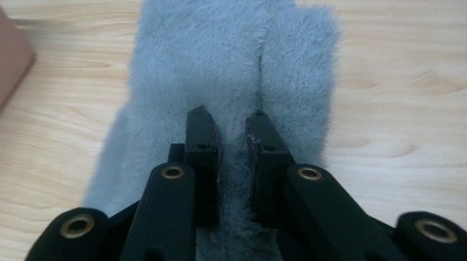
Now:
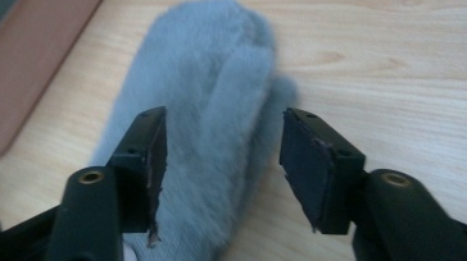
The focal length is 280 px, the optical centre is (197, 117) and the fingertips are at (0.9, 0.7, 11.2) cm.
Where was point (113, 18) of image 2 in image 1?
[41, 90]
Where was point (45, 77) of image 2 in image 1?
out of view
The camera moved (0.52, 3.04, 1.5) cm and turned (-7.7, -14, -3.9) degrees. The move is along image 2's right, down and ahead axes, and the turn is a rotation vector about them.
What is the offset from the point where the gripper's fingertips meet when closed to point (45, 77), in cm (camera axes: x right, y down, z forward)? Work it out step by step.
Match in image 1: out of view, so can't triangulate
Depth by eye ≈ 28.2 cm
Right of the camera = (x - centre x) * depth / focal length = (45 - 197) * 28.2 / 280 = -15.3 cm
Down from the camera = (y - centre y) * depth / focal length = (77 - 117) * 28.2 / 280 = -4.0 cm
From the fingertips = (right, down, depth) - fingertips = (-15.3, -4.0, 28.2) - (0.9, 0.7, 11.2) = (-16.2, -4.7, 17.0) cm
Is that point where the fingertips would close? no
